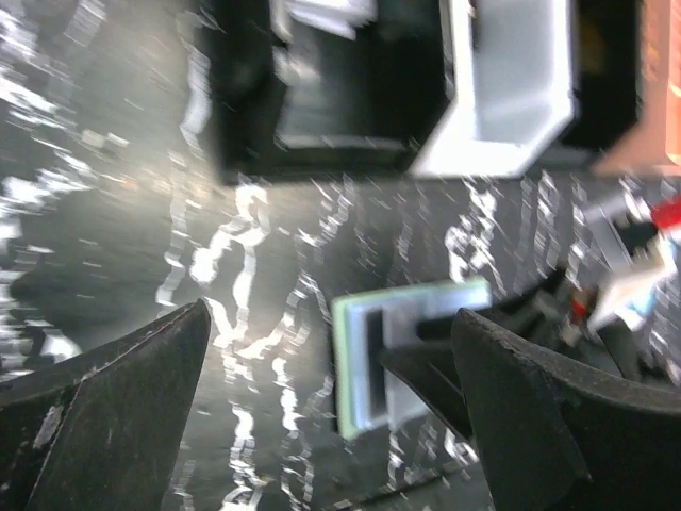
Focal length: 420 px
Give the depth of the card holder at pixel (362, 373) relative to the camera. Approximately 314 mm.
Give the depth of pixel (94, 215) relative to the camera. Approximately 228 mm.
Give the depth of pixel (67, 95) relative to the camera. Approximately 219 mm.
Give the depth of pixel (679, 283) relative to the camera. Approximately 593 mm.
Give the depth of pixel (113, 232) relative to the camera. Approximately 233 mm.
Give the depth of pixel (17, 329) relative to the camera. Approximately 213 mm.
